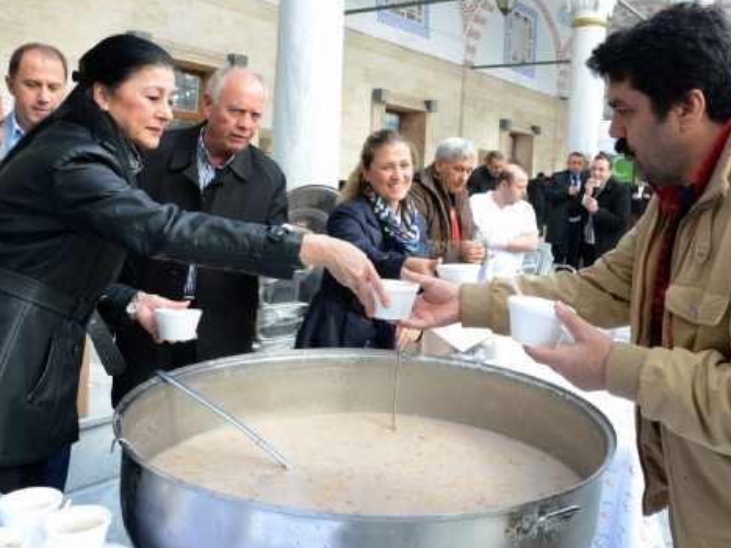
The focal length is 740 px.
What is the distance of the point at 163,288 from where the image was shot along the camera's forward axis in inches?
101

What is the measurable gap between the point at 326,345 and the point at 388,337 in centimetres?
27

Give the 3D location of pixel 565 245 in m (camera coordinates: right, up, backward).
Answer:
(2.07, 0.30, -7.57)

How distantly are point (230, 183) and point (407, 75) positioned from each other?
34.6 feet

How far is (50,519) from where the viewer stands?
0.99 metres

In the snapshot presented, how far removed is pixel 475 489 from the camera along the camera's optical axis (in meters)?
1.39

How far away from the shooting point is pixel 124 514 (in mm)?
1158

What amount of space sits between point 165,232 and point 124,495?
0.50m

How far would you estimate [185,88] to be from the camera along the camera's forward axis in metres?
9.59

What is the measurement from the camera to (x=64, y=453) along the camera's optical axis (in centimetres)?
191

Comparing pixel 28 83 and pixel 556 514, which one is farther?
pixel 28 83

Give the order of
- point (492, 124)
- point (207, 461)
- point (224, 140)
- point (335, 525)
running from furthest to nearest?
point (492, 124) > point (224, 140) > point (207, 461) > point (335, 525)

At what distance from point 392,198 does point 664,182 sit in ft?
5.60

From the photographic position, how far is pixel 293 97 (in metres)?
4.90

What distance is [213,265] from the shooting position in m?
1.47

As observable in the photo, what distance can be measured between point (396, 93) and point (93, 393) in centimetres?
980

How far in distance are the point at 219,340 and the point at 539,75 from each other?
1582 centimetres

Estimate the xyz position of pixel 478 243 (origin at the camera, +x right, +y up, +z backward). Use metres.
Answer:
(0.52, 0.14, -3.38)

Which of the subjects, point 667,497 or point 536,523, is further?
point 667,497

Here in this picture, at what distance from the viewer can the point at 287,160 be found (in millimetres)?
4960

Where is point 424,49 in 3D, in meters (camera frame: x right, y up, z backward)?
(1.06, 4.00, -13.12)

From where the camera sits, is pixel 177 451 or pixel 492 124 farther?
pixel 492 124

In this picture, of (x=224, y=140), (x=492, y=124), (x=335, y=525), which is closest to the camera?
(x=335, y=525)
